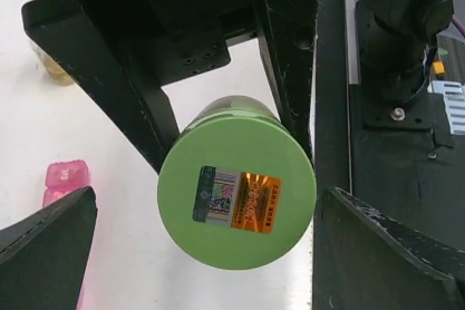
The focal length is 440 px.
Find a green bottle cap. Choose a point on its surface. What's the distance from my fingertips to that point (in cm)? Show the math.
Where the fingertips would meet: at (207, 197), depth ~ 14.9 cm
Green bottle cap: at (238, 182), depth ~ 13.7 cm
Ahead = object depth - fingertip depth = 13.7 - 14.9 = -1.2 cm
Right of the fingertips ~ 1.0 cm
Down from the fingertips ~ -0.6 cm
Total distance = sqrt(ahead**2 + right**2 + down**2) = sqrt((-1.2)**2 + 1.0**2 + (-0.6)**2) = 1.7 cm
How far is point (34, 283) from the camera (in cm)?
9.8
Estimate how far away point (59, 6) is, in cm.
13.7
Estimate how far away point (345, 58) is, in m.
0.519
